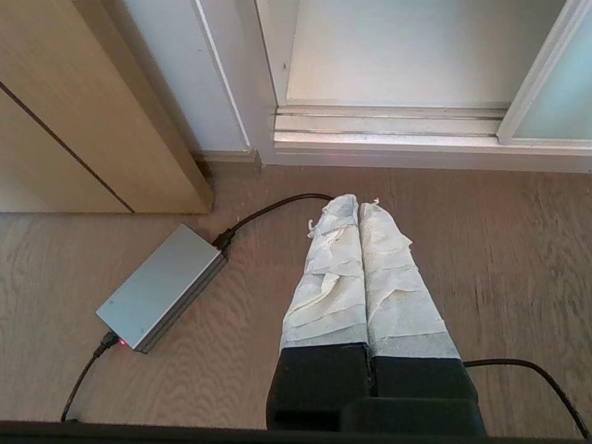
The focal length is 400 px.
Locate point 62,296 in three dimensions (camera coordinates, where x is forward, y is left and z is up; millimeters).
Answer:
(772, 437, -141)

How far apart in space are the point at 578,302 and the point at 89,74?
822mm

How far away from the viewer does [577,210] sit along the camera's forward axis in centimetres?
75.5

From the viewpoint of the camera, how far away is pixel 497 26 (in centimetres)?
87.5

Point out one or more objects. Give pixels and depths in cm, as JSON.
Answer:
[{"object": "grey power brick", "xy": [161, 286], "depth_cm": 70.1}, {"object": "wood floor", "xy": [538, 278], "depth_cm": 70.6}]

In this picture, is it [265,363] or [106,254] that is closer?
[265,363]

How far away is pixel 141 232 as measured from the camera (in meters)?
0.816

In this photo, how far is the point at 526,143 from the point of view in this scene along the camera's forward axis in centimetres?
75.0

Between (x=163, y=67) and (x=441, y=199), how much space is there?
21.72 inches

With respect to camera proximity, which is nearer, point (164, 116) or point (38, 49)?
point (38, 49)

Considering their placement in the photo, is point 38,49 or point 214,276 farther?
point 214,276

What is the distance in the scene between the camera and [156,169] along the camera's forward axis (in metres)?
0.651

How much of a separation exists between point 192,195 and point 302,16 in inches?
20.34

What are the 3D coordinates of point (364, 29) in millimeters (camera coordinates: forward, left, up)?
(903, -154, 432)

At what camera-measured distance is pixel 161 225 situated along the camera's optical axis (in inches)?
32.12

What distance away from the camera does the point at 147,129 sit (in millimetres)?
556

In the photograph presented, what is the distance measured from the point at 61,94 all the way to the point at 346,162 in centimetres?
51.3

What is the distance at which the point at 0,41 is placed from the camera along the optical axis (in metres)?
0.432
